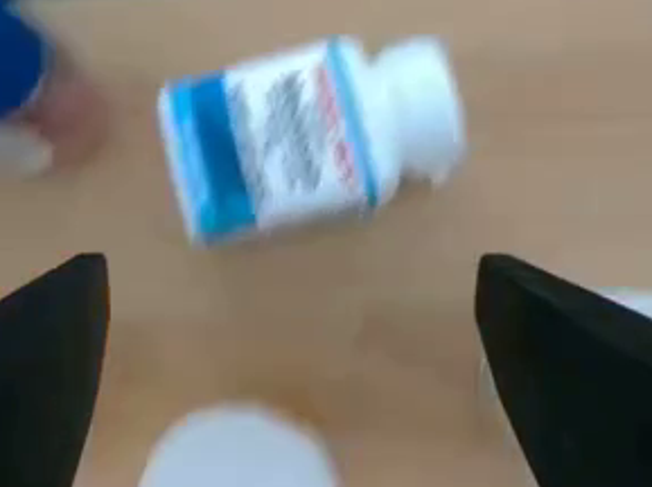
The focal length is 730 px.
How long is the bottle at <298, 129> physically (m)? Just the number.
0.084
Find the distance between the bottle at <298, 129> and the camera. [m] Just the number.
0.206
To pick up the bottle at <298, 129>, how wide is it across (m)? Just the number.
0.049
